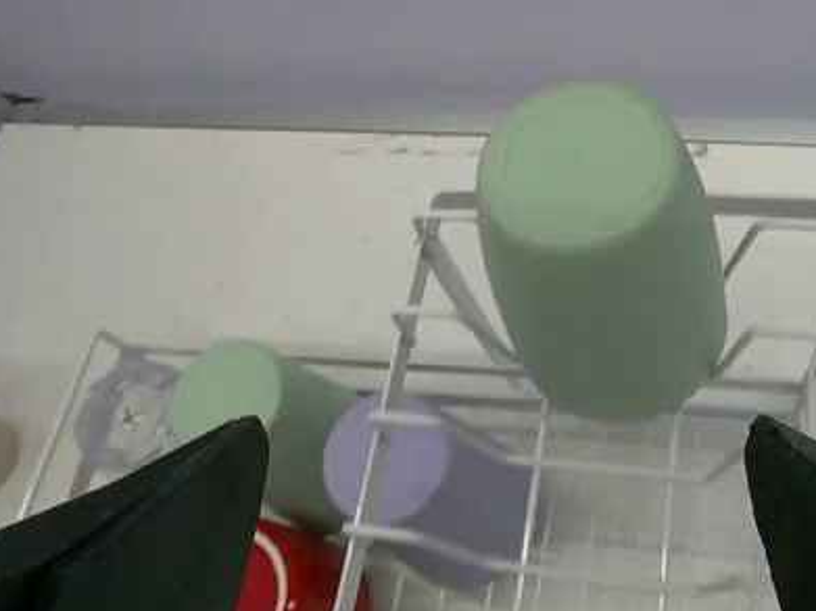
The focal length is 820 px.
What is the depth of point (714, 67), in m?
0.573
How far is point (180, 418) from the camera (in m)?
0.389
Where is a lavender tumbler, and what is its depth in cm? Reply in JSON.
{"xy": [451, 491], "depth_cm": 35.5}
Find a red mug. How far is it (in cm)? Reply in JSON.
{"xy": [293, 570], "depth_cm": 39.1}
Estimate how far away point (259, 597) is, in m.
0.386
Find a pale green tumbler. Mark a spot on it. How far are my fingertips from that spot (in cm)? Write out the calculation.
Where the fingertips would meet: at (499, 410), depth ≈ 14.9 cm
Pale green tumbler: at (595, 220), depth ≈ 19.8 cm
Forward = object depth − fingertip depth = 19.8 − 14.9 = 4.9 cm
Right of the fingertips ≈ 2.3 cm
Down from the fingertips ≈ -4.0 cm
Straight-line distance = √(forward² + right² + down²) = √(4.9² + 2.3² + (-4.0)²) = 6.7 cm
